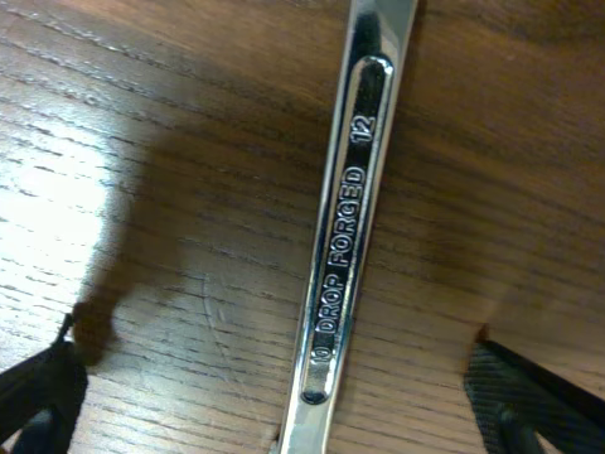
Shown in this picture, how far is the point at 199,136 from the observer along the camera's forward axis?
0.247 feet

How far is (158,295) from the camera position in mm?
89

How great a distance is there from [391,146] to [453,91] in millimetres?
14

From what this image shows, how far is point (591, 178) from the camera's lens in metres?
0.082

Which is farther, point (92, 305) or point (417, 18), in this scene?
point (92, 305)

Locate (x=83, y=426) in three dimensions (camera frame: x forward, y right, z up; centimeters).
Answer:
(10.6, -5.9, -5.4)

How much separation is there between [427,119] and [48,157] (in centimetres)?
7.2

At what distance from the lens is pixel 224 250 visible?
85mm

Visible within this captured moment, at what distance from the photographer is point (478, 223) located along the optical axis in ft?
0.277

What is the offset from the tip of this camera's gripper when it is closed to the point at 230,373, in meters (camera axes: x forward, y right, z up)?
(0.005, -0.011, -0.002)

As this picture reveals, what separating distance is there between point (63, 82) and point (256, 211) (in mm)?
42

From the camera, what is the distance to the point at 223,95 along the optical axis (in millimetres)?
73

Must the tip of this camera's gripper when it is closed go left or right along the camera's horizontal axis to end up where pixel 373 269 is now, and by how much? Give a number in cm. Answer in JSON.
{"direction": "right", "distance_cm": 2.2}

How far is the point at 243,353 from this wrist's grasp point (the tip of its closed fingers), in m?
0.008

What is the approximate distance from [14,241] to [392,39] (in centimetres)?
8.5

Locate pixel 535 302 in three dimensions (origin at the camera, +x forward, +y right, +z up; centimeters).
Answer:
(9.3, 5.1, -1.6)

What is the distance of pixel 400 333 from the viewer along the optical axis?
96mm

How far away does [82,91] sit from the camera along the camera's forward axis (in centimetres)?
7.1

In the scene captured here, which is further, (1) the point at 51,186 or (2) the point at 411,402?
(2) the point at 411,402

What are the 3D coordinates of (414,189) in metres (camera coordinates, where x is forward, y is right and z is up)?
(0.081, 0.021, 0.007)

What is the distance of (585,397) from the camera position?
0.229 ft

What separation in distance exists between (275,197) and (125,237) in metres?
0.033

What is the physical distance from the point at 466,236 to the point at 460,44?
3.7 cm

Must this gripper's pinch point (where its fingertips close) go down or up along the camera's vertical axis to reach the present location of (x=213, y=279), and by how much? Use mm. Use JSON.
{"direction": "up", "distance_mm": 23}
